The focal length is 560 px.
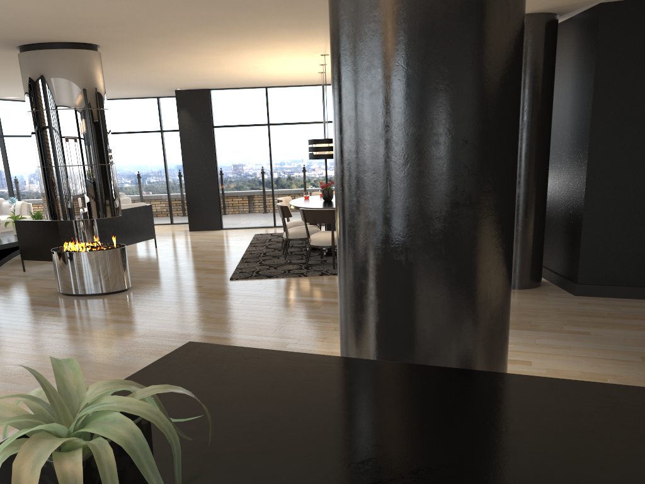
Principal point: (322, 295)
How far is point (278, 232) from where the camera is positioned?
34.8 ft

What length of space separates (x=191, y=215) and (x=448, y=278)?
31.7 feet

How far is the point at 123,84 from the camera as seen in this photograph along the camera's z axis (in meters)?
9.56

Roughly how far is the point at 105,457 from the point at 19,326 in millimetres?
5453

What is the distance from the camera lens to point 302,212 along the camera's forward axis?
7.32 m

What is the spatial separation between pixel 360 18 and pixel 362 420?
1629mm

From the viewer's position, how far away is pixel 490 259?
7.92 feet

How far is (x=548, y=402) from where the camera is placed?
3.70 ft

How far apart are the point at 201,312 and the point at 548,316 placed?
3347 mm

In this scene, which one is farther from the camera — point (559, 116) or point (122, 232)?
point (122, 232)

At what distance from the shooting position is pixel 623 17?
498cm

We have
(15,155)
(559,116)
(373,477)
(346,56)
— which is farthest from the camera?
(15,155)

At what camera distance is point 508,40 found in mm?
2223

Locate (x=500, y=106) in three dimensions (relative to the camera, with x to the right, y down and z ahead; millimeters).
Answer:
(725, -767, 2264)

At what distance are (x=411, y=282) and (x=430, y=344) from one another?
29 cm

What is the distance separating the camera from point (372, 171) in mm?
2218

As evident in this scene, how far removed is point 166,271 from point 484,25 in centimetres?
626

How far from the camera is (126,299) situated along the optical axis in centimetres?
628

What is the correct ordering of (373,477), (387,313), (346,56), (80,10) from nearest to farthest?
(373,477) < (346,56) < (387,313) < (80,10)

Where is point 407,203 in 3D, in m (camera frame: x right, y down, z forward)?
(0.34, -0.37, 2.23)

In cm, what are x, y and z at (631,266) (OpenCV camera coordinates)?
(304, -29, 547)

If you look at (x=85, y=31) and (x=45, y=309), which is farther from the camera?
(x=45, y=309)

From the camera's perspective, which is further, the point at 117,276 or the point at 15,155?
the point at 15,155
